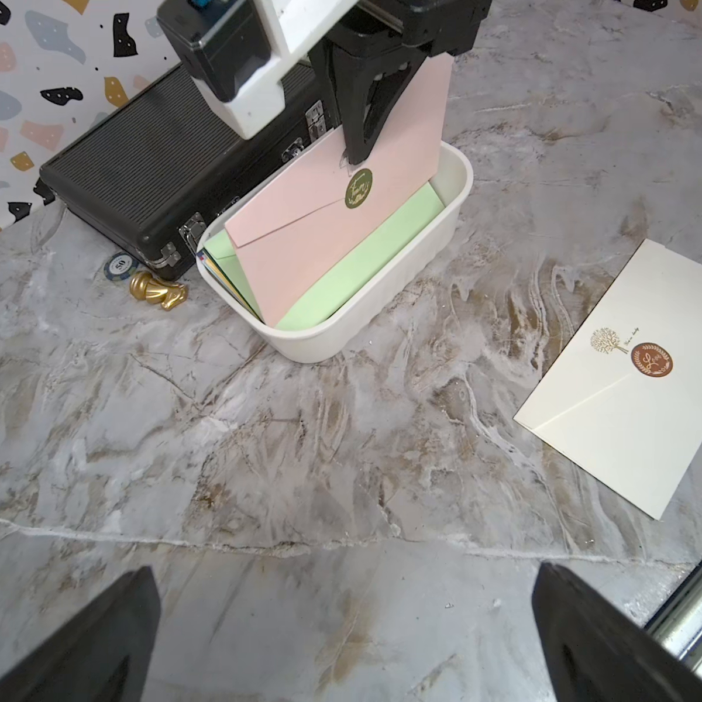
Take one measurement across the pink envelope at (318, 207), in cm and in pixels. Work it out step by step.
Physical size: about 21.2 cm
Edges: (246, 276), (448, 86)
Apparent size = sqrt((448 - 246)^2 + (276 - 86)^2) = 277 px
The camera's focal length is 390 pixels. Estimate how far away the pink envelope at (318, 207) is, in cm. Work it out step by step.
Distance = focal length * physical size / apparent size = 390 * 21.2 / 277 = 29.8 cm
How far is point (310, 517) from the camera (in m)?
0.297
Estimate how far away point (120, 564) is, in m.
0.298
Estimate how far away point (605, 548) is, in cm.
26.5
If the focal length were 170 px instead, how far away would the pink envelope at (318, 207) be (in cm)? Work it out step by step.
Distance = focal length * physical size / apparent size = 170 * 21.2 / 277 = 13.0 cm
